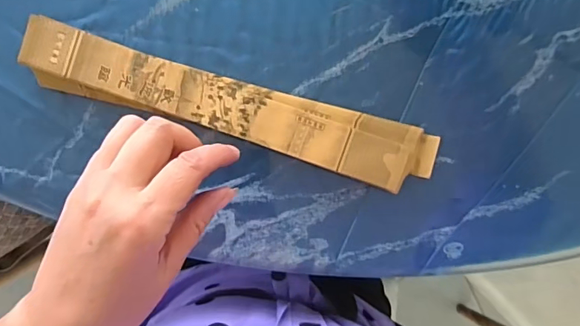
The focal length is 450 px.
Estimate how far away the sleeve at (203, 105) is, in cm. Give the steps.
Endpoints: (20, 42), (432, 169)
Real size ~ 29.7 cm
Size in the image = sqrt((432 - 20)**2 + (169 - 42)**2) = 431 px
Depth = focal length * real size / size in the image = 450 * 29.7 / 431 = 31.0 cm
